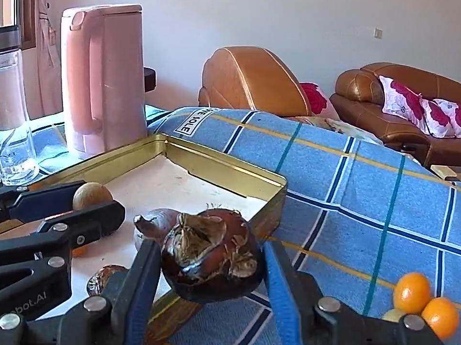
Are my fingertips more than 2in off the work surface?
Yes.

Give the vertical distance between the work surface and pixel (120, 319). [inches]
It's 5.1in up.

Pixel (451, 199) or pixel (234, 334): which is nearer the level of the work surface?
Pixel (234, 334) is lower.

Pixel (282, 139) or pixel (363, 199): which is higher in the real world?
It's pixel (282, 139).

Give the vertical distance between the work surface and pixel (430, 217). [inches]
It's 1.2in up.

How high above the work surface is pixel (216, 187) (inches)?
Its height is 0.0in.

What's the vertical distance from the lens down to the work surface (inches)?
It's 7.9in up.

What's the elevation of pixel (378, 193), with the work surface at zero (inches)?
Its height is 1.2in.

